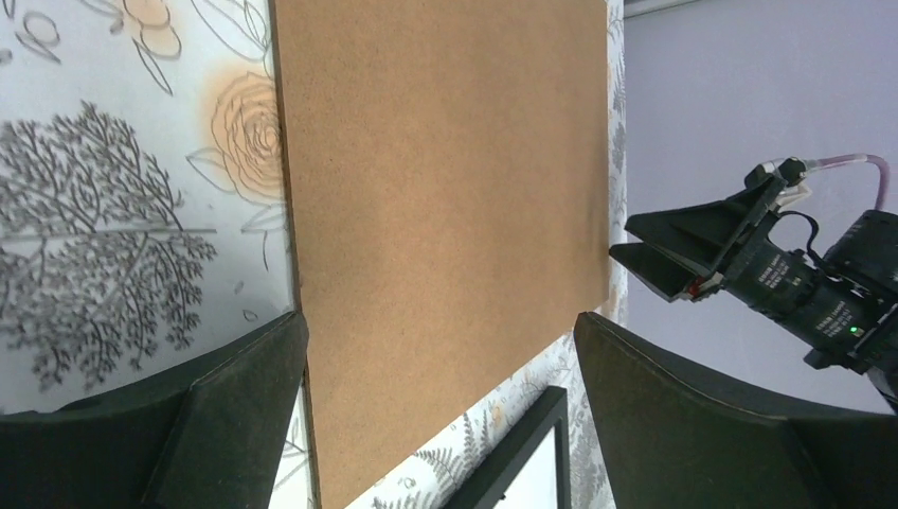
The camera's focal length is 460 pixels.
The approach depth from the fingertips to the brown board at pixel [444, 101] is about 0.12m.
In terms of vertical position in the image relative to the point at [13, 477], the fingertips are further up.
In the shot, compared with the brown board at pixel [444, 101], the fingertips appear lower.
